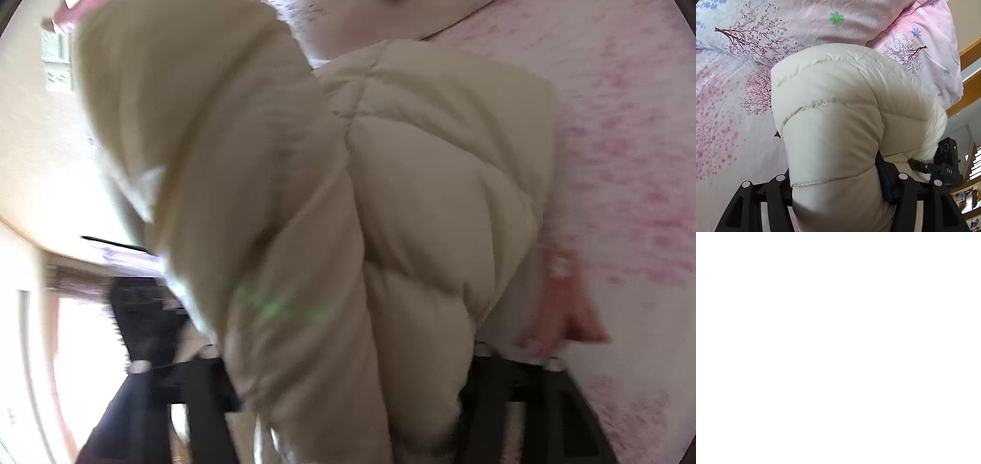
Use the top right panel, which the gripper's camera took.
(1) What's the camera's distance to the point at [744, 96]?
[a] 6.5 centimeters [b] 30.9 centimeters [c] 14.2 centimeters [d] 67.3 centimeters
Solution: c
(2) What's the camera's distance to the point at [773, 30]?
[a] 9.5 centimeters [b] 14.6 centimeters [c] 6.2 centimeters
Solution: b
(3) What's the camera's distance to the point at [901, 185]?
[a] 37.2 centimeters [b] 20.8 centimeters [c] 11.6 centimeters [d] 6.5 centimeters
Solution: d
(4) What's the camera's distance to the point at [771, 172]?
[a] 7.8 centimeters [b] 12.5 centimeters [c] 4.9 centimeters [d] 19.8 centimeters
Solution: b
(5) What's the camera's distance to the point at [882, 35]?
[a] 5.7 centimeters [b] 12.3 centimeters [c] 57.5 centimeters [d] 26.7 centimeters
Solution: d
